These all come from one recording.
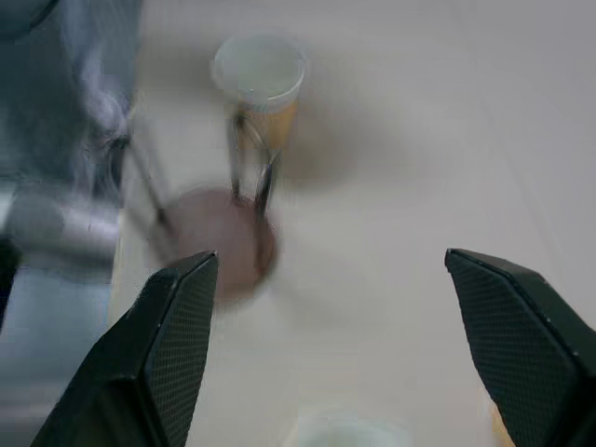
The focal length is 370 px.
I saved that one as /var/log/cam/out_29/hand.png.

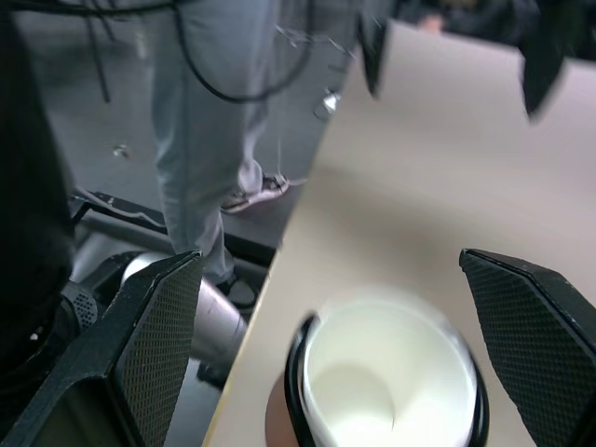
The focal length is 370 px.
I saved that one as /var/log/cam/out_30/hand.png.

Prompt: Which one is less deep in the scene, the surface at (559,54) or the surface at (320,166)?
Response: The surface at (559,54).

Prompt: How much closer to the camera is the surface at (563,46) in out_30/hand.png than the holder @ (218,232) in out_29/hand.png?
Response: 5.5 in.

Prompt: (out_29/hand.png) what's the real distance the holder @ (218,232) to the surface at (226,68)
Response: 5.1 in.

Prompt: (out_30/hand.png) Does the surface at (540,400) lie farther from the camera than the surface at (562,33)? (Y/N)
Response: N.

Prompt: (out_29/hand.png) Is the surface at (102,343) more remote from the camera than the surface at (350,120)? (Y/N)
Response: N.

